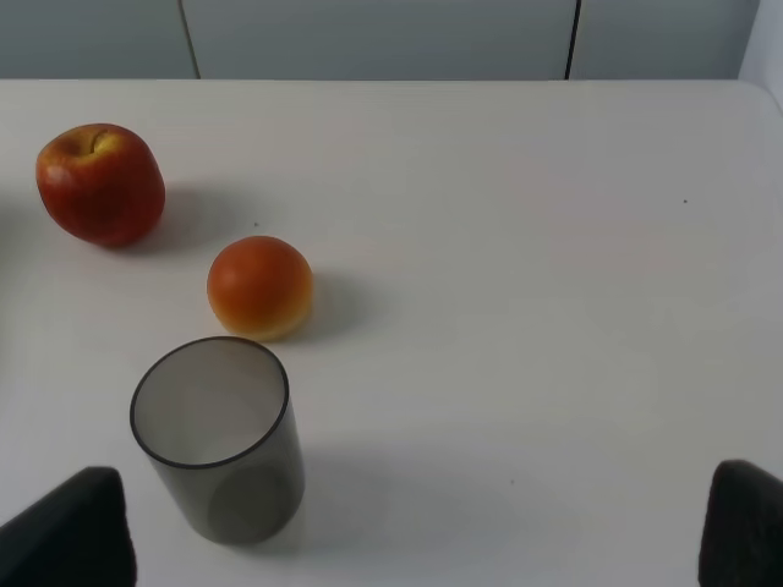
Q1. Can you tell which is nearer the fingertips, the grey translucent cup at (222, 442) or the red apple at (102, 184)?
A1. the grey translucent cup

